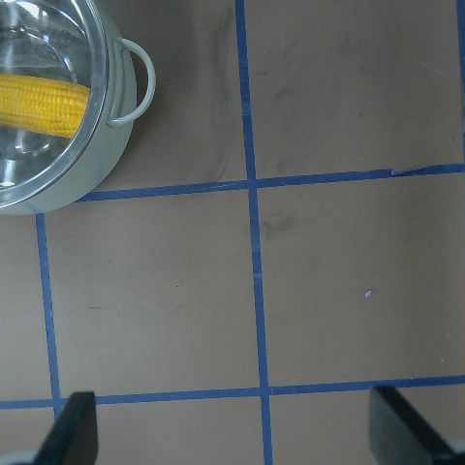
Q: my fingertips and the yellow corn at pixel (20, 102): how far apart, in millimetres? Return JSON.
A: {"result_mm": 353}
